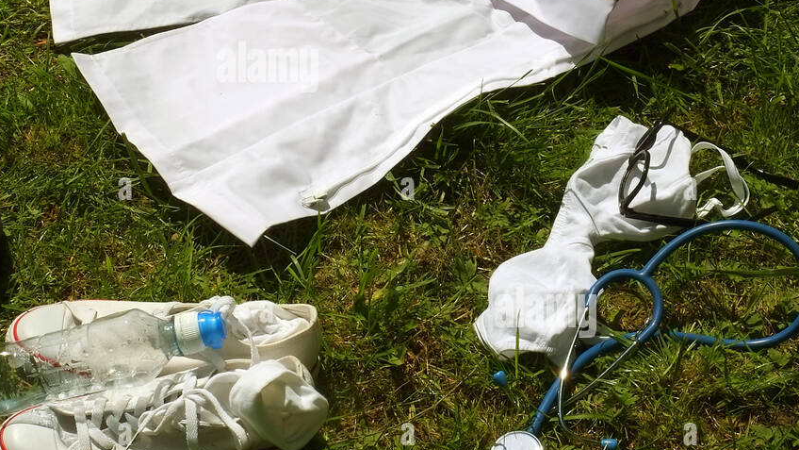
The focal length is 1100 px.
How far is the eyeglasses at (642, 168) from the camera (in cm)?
285.7
